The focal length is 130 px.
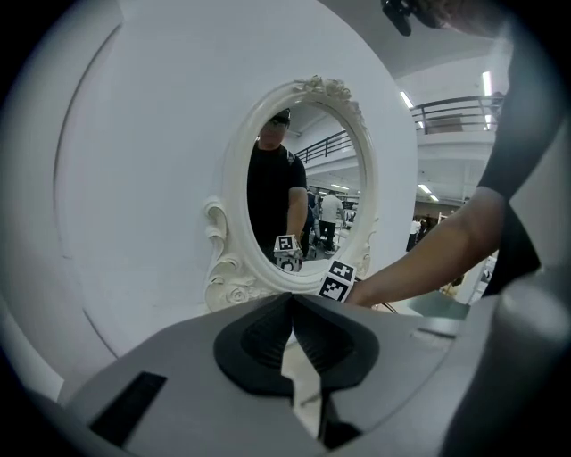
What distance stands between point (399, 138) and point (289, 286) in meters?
1.005

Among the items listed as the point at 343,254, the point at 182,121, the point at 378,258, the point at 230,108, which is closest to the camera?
the point at 182,121

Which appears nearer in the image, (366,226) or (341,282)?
(341,282)

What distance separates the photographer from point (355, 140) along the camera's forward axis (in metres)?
0.432

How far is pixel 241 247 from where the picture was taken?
300 mm

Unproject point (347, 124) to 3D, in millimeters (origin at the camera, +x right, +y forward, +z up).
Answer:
(221, 400, 383)

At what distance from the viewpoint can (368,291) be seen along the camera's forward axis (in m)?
0.246

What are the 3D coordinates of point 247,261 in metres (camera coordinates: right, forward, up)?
(-0.096, 0.313, -0.080)

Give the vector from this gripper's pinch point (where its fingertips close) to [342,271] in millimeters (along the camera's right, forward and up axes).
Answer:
(116, 175, -46)

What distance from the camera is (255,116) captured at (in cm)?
24.6

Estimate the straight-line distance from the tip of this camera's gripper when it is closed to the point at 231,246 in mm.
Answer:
232

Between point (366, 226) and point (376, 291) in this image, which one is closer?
point (376, 291)

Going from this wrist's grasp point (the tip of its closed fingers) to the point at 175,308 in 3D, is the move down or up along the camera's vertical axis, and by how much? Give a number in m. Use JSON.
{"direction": "down", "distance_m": 0.184}

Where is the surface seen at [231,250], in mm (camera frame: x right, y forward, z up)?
(-131, 300, -52)

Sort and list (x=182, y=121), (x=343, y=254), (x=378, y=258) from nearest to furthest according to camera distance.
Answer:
(x=182, y=121), (x=343, y=254), (x=378, y=258)

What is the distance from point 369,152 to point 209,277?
0.663 m

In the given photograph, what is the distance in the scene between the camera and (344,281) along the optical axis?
10.25 inches

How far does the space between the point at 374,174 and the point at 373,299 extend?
1.487 ft

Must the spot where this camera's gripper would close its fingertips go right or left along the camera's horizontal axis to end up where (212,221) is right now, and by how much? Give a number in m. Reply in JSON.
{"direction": "left", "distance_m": 0.173}

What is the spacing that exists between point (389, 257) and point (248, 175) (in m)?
0.922

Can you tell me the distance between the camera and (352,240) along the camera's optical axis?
1.703 ft

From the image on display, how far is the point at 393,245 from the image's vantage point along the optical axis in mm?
730

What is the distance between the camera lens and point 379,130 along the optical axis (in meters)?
0.473

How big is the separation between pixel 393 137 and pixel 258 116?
30.27 inches

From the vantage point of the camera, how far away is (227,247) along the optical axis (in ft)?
0.972

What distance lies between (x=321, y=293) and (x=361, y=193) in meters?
0.445

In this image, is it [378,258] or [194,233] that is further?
[378,258]
